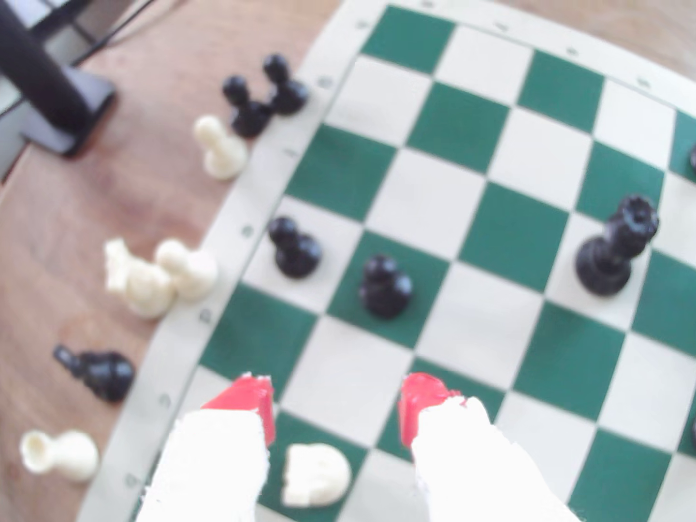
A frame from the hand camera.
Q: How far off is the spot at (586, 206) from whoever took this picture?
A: About 22.0 cm.
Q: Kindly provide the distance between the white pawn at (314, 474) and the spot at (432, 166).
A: About 12.8 cm.
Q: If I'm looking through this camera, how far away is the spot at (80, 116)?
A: About 26.5 cm.
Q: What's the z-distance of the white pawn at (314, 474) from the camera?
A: About 17.8 cm.
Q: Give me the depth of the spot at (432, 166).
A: About 23.5 cm.
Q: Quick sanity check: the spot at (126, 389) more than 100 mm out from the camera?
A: Yes.
